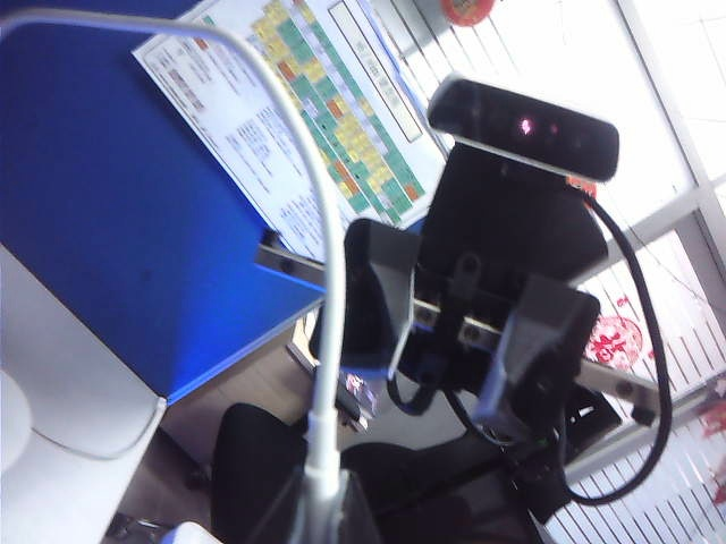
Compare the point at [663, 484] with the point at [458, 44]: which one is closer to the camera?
The point at [458, 44].
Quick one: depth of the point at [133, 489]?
1.43 m.
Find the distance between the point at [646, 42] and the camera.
1.74 m.
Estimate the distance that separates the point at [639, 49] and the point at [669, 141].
0.34 m.
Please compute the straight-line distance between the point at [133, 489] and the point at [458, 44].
1.68 m.
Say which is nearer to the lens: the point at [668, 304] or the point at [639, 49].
The point at [639, 49].
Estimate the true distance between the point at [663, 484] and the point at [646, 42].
1.99 m.
